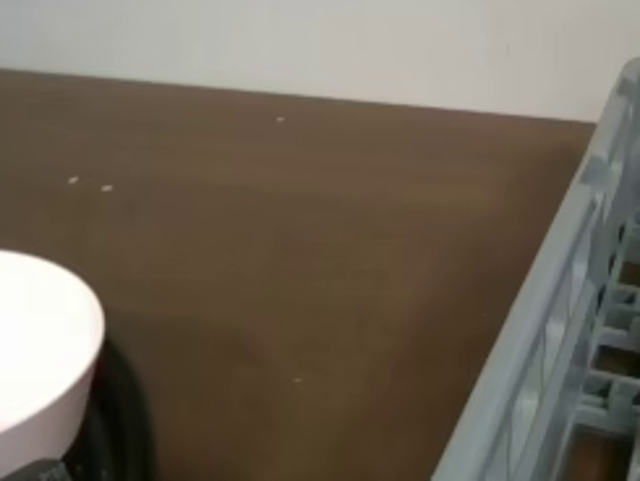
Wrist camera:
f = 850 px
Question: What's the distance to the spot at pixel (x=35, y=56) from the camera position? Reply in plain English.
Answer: That's 71.7 centimetres.

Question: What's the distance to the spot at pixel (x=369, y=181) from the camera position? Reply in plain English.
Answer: That's 53.7 centimetres.

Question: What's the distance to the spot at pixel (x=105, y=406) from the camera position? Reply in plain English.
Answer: That's 34.2 centimetres.

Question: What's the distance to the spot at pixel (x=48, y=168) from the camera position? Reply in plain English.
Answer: That's 57.7 centimetres.

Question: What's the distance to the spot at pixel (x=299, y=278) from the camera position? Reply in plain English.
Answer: That's 44.9 centimetres.

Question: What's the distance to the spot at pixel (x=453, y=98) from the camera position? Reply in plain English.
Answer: That's 62.2 centimetres.

